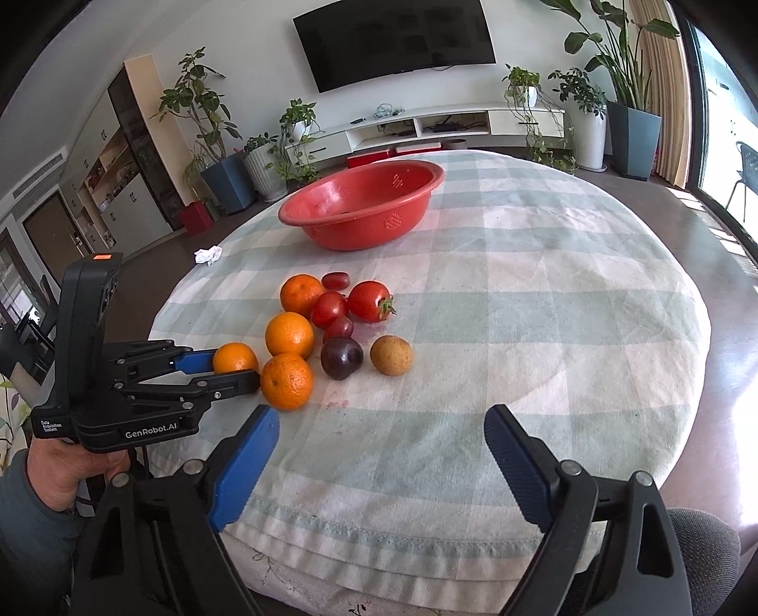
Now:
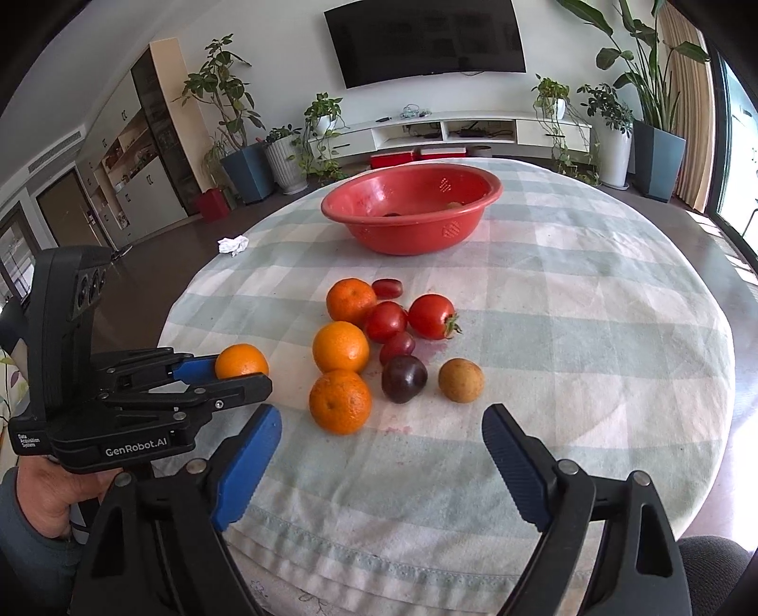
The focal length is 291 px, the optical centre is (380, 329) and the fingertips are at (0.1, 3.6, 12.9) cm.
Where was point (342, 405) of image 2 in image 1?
[283, 381]
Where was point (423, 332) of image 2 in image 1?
[361, 316]
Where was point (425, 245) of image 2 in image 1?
[370, 238]
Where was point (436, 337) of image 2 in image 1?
[373, 319]
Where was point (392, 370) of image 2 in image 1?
[328, 350]
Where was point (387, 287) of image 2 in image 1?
[335, 280]
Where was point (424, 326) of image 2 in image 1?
[361, 310]
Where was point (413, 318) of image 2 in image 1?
[352, 304]
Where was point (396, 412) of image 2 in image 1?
[337, 388]
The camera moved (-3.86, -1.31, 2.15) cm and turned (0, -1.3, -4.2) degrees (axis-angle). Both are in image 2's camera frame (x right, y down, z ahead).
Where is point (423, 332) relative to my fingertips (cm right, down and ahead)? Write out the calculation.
In image 1: (361, 316)
Lens distortion: small
Without the rotation = (361, 316) rotated by (0, 1.3, 4.2) degrees = (369, 315)
Parallax in x = 369 − 423 = -54 px
Pixels from centre = 369 − 380 = -11 px
Depth = (focal length × move right − pixels from centre × move ahead) / parallax = (291 × (-3.86) − (-11) × 2.15) / (-54) = (-1123.26 − (-23.65)) / (-54) = -1099.61 / (-54) = 20.4 cm
Right of the camera = (x − centre x) × depth / focal length = (423 − 380) × 20.4 / 291 = 3.0 cm
Down from the camera = (y − centre y) × depth / focal length = (332 − 329) × 20.4 / 291 = 0.2 cm
From the fingertips = (right, down, depth) − fingertips = (3.0, 0.2, 20.4) − (0.1, 3.6, 12.9) = (2.9, -3.4, 7.5) cm
Is that point where the fingertips would close? no
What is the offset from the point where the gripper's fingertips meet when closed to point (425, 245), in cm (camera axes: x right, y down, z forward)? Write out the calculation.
In image 1: (370, 238)
Lens distortion: small
Without the rotation = (370, 238) rotated by (0, 1.3, 4.2) degrees = (383, 238)
Parallax in x = 383 − 425 = -42 px
Pixels from centre = 383 − 380 = 3 px
Depth = (focal length × move right − pixels from centre × move ahead) / parallax = (291 × (-3.86) − 3 × 2.15) / (-42) = (-1123.26 − 6.45) / (-42) = -1129.71 / (-42) = 26.9 cm
Right of the camera ≈ 4.3 cm
Down from the camera ≈ -8.1 cm
From the fingertips = (right, down, depth) − fingertips = (4.3, -8.1, 26.9) − (0.1, 3.6, 12.9) = (4.2, -11.7, 14.0) cm
Is that point where the fingertips would close? no
